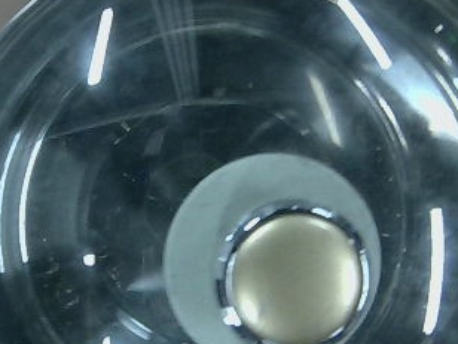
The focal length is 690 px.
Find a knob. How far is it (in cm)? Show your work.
Location: (296, 280)
Edges: (251, 331), (342, 230)
Apparent span = sqrt((342 - 251)^2 + (331 - 230)^2) = 136 px
Physical span: about 3.8 cm
Distance = focal length * physical span / apparent span = 690 * 3.8 / 136 = 19.3 cm
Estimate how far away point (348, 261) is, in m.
0.19
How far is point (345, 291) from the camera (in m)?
0.19
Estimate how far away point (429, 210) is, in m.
0.28
